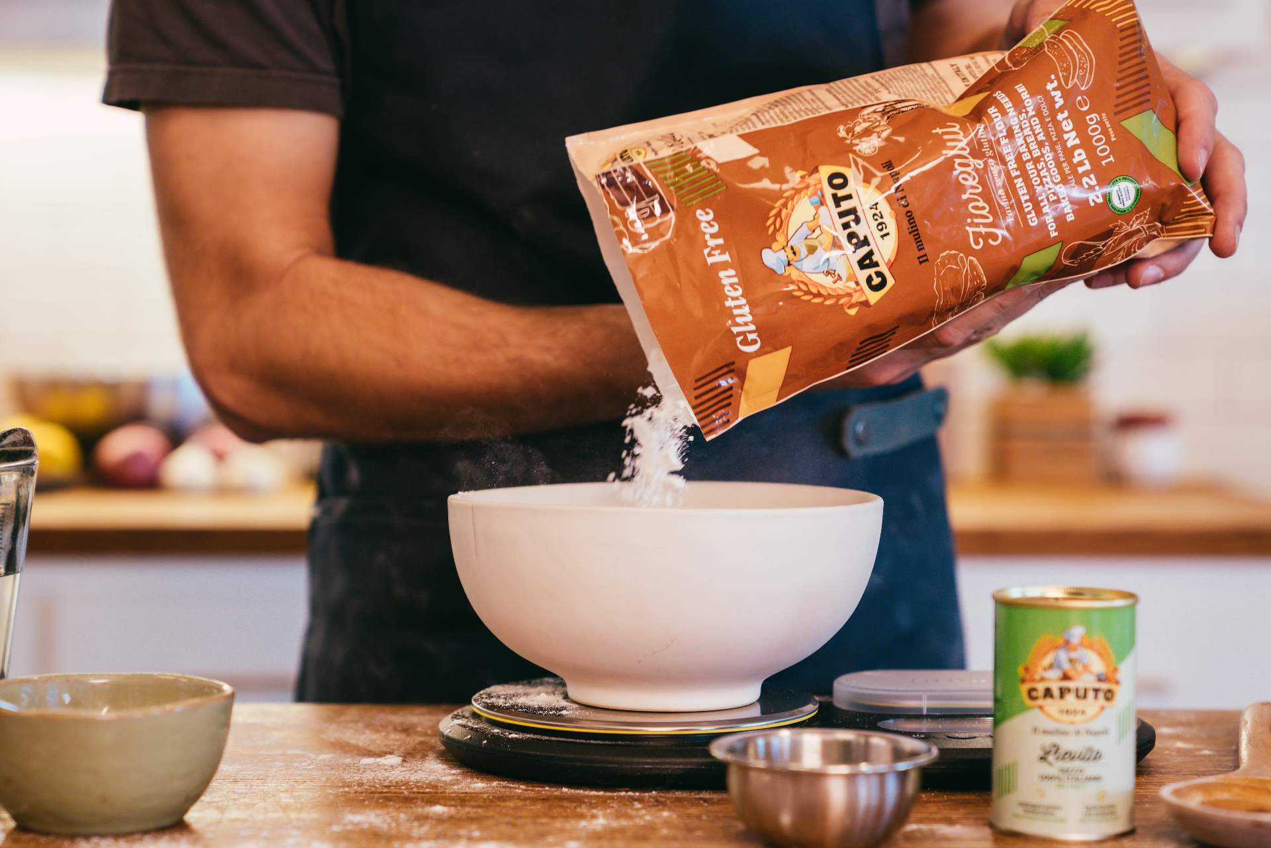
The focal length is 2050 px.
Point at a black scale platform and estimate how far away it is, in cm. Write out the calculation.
Pixel: (668, 739)
Edge pixels: (440, 729), (1152, 744)
Size in the image = √((1152 - 440)² + (744 - 729)²) = 712 px
True size ≈ 33.9 cm
Depth = focal length · true size / size in the image = 2050 · 33.9 / 712 = 97.6 cm
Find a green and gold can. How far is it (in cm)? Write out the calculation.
Pixel: (1064, 711)
Edge pixels: (1064, 586), (1064, 838)
Size in the image = 838 - 586 = 252 px
True size ≈ 10.7 cm
Depth = focal length · true size / size in the image = 2050 · 10.7 / 252 = 87.0 cm
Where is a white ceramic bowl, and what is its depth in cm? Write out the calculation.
Pixel: (664, 585)
Edge pixels: (465, 585), (866, 581)
Size in the image = √((866 - 465)² + (585 - 581)²) = 401 px
True size ≈ 18.9 cm
Depth = focal length · true size / size in the image = 2050 · 18.9 / 401 = 96.6 cm
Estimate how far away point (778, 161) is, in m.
0.984
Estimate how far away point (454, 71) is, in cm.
127.9
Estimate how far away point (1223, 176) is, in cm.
105.9
